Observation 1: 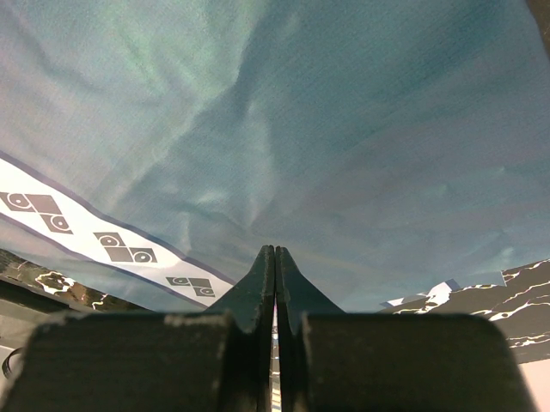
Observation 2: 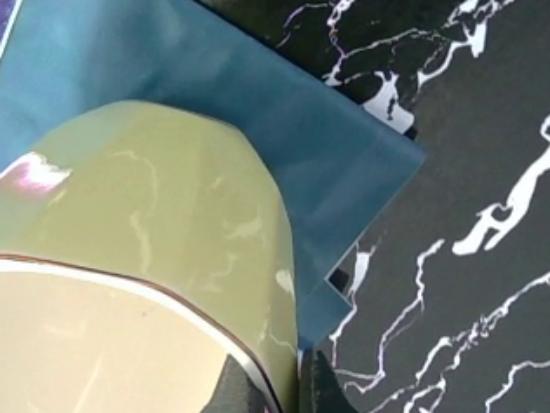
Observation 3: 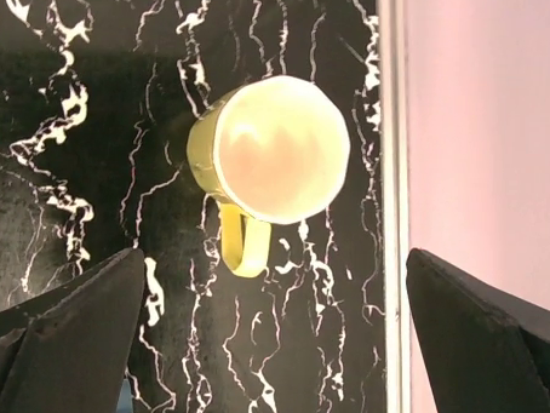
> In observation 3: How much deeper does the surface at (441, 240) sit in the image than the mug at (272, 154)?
106 mm
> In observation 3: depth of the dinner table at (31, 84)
317 mm
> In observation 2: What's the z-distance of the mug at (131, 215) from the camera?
124 mm
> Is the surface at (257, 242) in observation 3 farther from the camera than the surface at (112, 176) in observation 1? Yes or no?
yes
